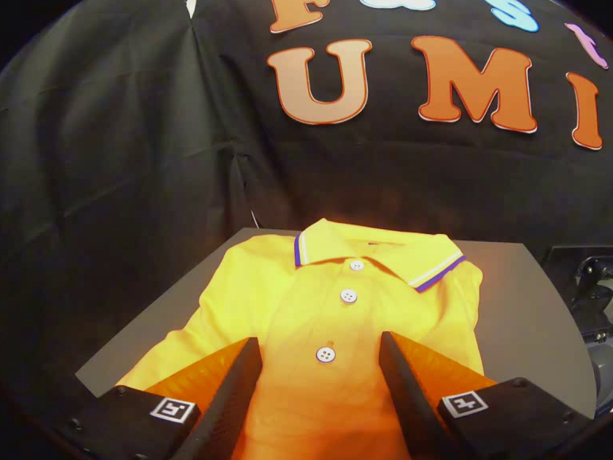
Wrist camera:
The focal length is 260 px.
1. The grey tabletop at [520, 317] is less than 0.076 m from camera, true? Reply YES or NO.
NO
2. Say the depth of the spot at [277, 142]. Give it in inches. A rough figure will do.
31
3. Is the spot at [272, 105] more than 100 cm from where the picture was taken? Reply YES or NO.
NO
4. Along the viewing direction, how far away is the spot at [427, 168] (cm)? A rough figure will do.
66
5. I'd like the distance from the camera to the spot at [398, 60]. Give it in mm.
524
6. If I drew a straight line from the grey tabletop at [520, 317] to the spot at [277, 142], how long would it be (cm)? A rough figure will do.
82
